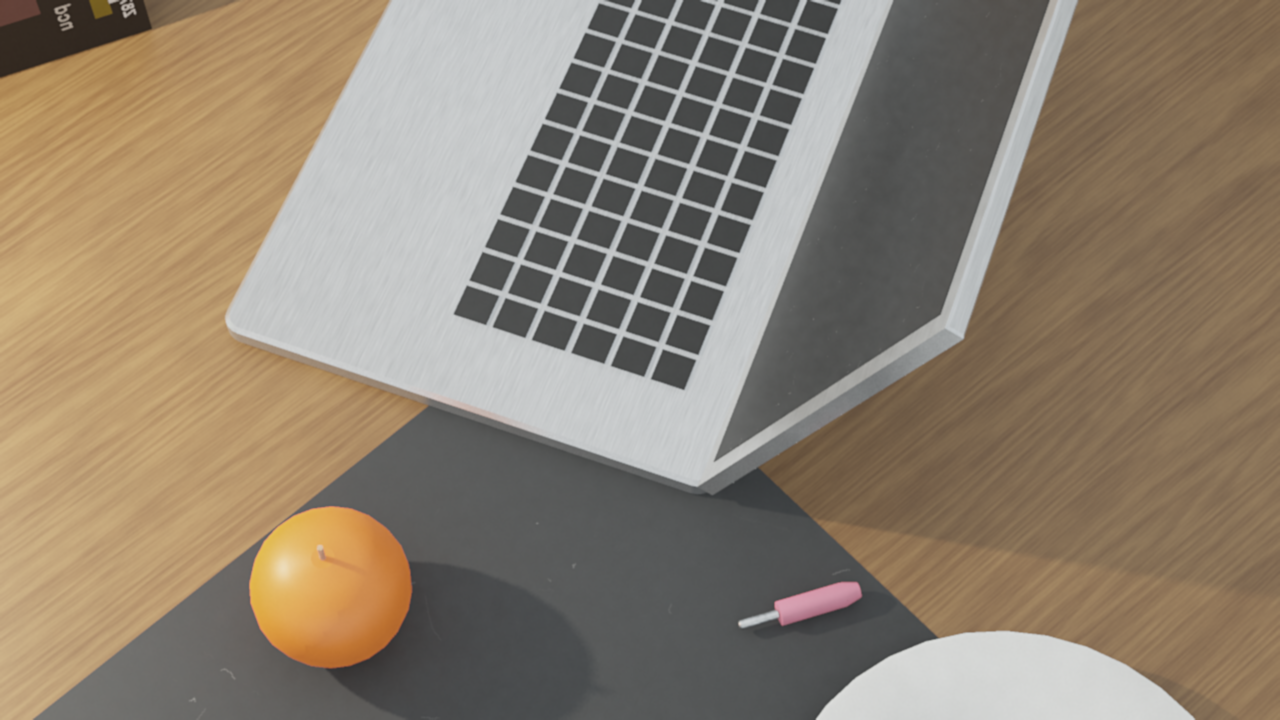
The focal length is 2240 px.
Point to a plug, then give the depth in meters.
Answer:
[807, 605], 0.949 meters

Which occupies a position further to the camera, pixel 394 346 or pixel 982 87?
pixel 394 346

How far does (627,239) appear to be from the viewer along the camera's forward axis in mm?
1031

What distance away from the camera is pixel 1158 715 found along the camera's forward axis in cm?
92.3

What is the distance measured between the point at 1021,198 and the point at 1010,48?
0.617 feet

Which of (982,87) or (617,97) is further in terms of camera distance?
(617,97)

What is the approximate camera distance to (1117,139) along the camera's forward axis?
1076 millimetres

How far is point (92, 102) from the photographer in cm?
108.0

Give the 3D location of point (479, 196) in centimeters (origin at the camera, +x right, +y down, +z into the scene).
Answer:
(-7.5, -7.6, 104.2)

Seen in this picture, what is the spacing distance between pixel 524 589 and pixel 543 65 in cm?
26.8

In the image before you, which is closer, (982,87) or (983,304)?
(982,87)

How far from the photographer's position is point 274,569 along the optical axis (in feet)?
2.967

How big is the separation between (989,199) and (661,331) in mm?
230

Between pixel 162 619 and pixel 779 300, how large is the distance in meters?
0.303

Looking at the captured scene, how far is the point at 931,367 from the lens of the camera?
1.016m

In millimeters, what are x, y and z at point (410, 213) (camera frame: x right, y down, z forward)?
(-107, -68, 1038)

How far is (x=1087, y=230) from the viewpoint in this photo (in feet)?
3.450

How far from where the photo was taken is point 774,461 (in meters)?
0.992
